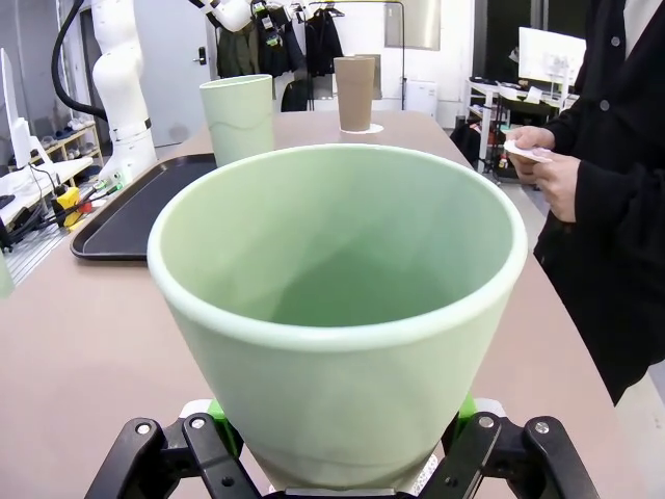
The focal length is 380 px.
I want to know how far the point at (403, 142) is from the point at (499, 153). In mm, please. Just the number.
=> 2463
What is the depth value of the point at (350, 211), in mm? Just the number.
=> 121
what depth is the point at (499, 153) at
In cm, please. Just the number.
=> 274.6
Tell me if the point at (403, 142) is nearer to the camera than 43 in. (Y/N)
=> Y
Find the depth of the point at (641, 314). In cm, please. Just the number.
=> 38.6
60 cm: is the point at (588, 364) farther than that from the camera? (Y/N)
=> N
